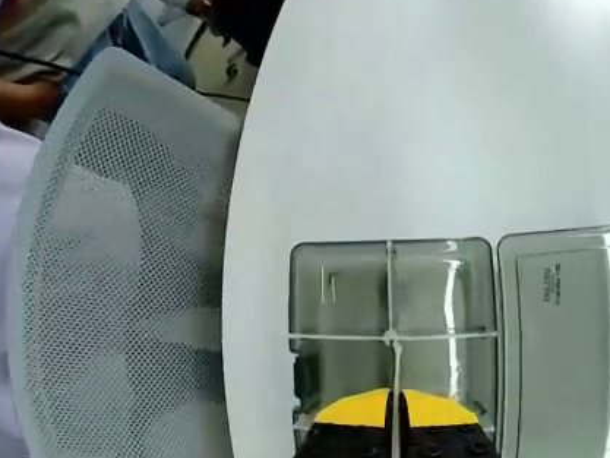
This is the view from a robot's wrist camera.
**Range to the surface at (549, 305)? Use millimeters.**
125 mm.

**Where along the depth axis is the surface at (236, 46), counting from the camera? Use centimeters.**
145.0 cm.

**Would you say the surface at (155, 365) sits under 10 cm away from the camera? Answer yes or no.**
No.

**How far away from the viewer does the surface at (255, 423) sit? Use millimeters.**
204 mm.

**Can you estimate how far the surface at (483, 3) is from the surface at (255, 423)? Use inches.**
19.6 in.

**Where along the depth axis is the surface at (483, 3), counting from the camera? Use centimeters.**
25.5 cm.

